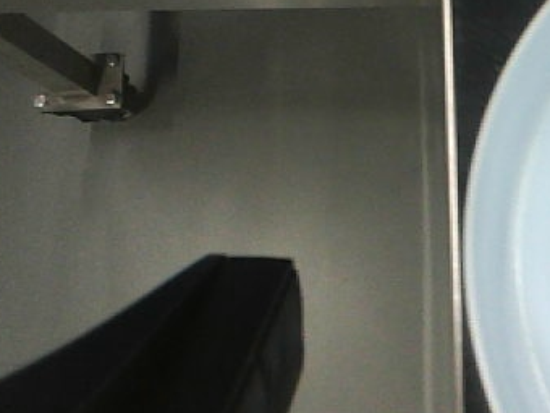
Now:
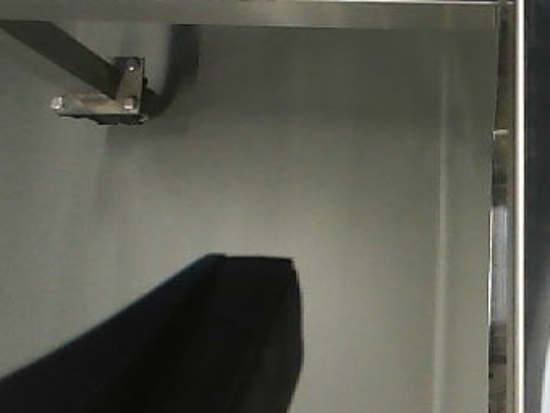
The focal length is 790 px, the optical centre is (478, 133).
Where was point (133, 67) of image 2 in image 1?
[113, 63]
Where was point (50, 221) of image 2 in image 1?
[39, 222]
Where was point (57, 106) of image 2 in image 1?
[40, 104]
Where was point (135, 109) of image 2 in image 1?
[117, 104]
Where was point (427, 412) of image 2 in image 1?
[419, 390]
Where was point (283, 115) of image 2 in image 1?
[266, 109]
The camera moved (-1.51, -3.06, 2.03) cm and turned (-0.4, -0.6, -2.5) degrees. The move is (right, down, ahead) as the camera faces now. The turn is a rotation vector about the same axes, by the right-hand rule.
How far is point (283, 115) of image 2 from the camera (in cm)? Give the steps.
Match in image 1: (266, 109)
Lens distortion: small
With the camera's turn undone = (266, 109) rotated by (0.4, 0.6, 2.5) degrees = (276, 95)
Parallax in y = 95 - 115 = -20 px
Pixels from centre = 95 - 133 = -38 px
Depth = (focal length · move down - pixels from centre · move ahead) / parallax = (790 · (-3.06) - (-38) · 2.03) / (-20) = (-2417.4 - (-77.14)) / (-20) = -2340.26 / (-20) = 117.0 cm
